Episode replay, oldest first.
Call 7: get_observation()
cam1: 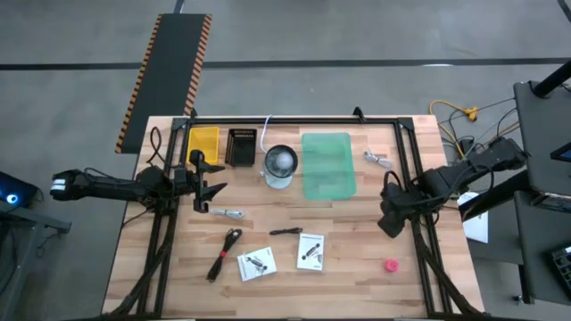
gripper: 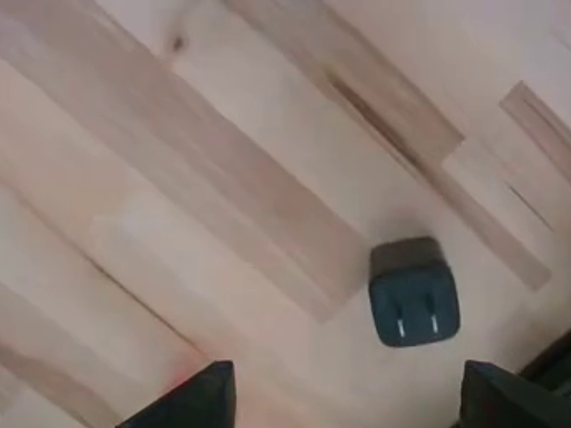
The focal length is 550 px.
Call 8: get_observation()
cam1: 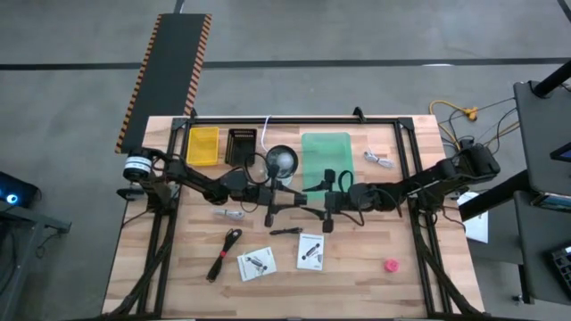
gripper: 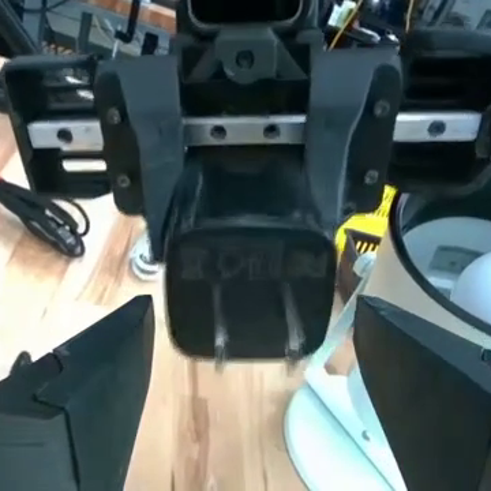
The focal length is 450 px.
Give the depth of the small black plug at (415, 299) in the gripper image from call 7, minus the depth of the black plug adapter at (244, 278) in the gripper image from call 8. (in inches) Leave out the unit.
4.3
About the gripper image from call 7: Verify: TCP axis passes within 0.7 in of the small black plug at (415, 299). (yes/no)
No
